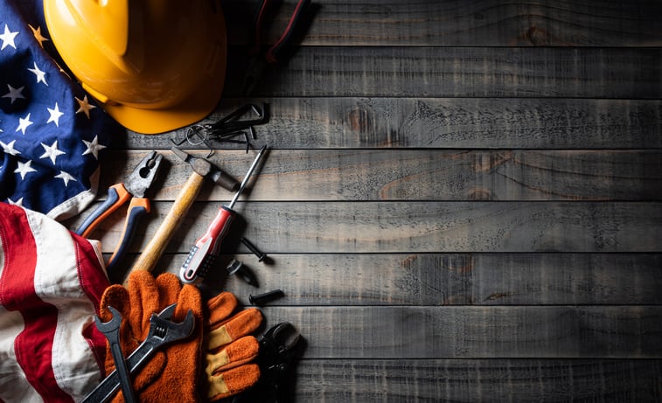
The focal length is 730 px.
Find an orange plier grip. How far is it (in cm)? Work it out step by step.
Position in the image: (104, 209)
Opposite edges: (79, 234), (125, 188)
Span in the image = √((125 − 79)² + (234 − 188)²) = 65 px
True span ≈ 8.8 cm
Depth = focal length × true span ÷ span in the image = 730 × 8.8 ÷ 65 = 98.8 cm
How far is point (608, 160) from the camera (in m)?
1.01
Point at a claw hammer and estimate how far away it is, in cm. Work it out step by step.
Position in the image: (181, 206)
Opposite edges: (127, 276), (211, 163)
Span in the image = √((211 − 127)² + (276 − 163)²) = 141 px
True span ≈ 19.0 cm
Depth = focal length × true span ÷ span in the image = 730 × 19.0 ÷ 141 = 98.4 cm
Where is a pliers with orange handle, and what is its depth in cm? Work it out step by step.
Position in the image: (121, 198)
Opposite edges: (106, 270), (156, 151)
Span in the image = √((156 − 106)² + (270 − 151)²) = 129 px
True span ≈ 17.4 cm
Depth = focal length × true span ÷ span in the image = 730 × 17.4 ÷ 129 = 98.5 cm
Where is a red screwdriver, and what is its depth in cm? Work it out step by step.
Position in the image: (212, 236)
Opposite edges: (186, 281), (265, 145)
Span in the image = √((265 − 186)² + (281 − 145)²) = 157 px
True span ≈ 20.9 cm
Depth = focal length × true span ÷ span in the image = 730 × 20.9 ÷ 157 = 97.2 cm
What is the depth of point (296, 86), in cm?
101.3
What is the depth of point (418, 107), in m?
1.01
